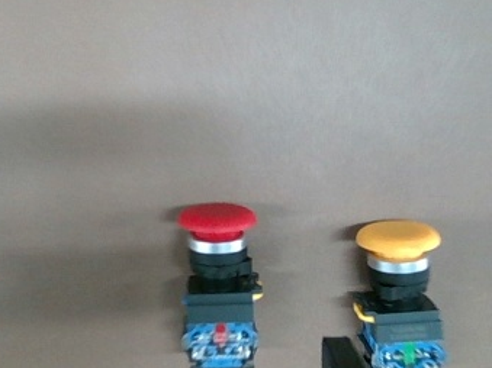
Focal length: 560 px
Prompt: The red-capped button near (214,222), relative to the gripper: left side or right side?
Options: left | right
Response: right

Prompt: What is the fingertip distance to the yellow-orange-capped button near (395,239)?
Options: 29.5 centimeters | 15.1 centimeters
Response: 15.1 centimeters

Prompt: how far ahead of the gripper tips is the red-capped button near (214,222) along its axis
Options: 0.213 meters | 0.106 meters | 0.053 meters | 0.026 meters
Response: 0.106 meters

